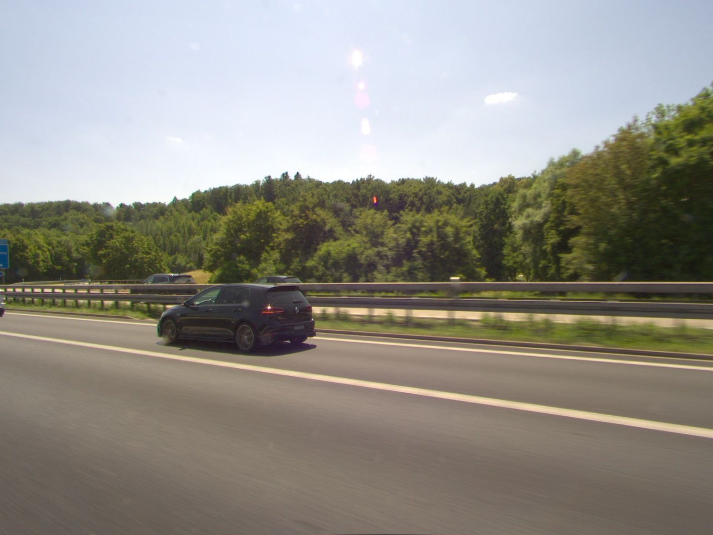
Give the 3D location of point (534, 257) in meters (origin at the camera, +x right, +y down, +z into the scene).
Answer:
(19.47, -1.06, 46.85)

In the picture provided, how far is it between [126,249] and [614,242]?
196ft

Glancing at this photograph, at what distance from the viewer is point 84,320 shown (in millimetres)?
17803

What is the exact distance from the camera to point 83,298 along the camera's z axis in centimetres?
2294

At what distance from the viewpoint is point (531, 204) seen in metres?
48.6

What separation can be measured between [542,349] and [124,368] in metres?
8.29

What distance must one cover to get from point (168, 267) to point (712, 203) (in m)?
62.3

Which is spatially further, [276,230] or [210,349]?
[276,230]

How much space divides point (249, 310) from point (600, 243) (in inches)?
879

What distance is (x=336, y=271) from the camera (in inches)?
1393

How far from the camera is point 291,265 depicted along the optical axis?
38.6 metres

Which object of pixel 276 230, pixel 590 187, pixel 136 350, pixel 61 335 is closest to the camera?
pixel 136 350

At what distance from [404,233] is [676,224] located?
17.1 metres

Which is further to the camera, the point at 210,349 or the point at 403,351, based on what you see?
the point at 210,349

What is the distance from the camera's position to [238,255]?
159ft

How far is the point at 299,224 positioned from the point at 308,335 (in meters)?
31.3

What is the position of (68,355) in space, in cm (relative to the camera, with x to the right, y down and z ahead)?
(-584, 173, 921)

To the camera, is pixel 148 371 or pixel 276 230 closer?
pixel 148 371

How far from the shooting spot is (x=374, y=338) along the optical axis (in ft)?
37.4

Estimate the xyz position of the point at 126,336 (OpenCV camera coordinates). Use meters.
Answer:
(-6.32, 1.84, 12.42)

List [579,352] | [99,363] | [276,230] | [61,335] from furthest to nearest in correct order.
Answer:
[276,230]
[61,335]
[579,352]
[99,363]

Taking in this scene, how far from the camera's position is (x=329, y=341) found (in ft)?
29.6

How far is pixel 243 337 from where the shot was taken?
9410 millimetres
